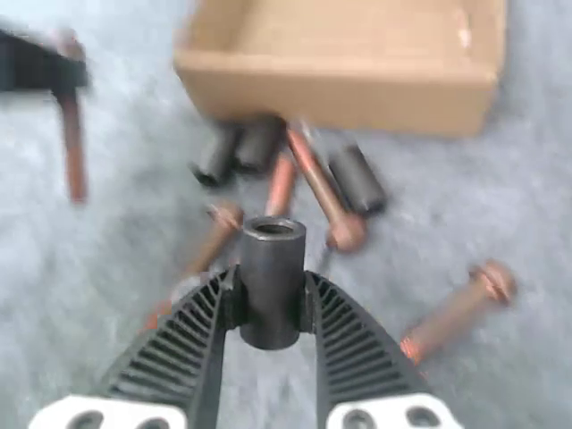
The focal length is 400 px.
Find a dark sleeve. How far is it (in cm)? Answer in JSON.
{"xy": [270, 281], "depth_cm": 11.4}
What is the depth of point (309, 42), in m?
0.26
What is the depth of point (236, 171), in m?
0.22
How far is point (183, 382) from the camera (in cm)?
8.3
